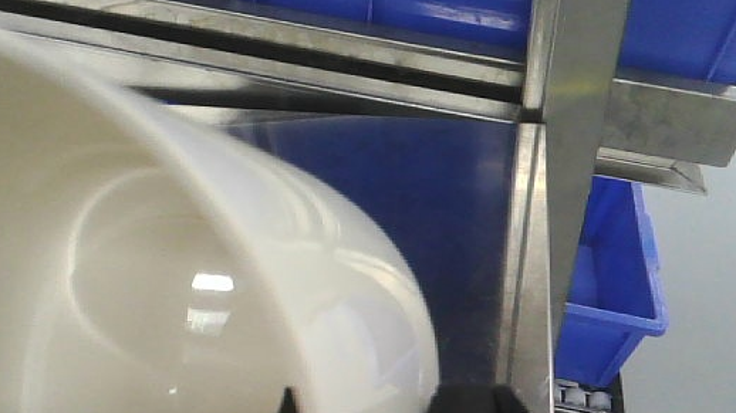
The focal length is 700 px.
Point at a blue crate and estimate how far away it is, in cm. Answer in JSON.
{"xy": [597, 341], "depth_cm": 94.2}
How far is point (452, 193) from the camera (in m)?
0.465
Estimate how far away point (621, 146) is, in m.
0.580
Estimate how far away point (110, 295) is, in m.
0.168
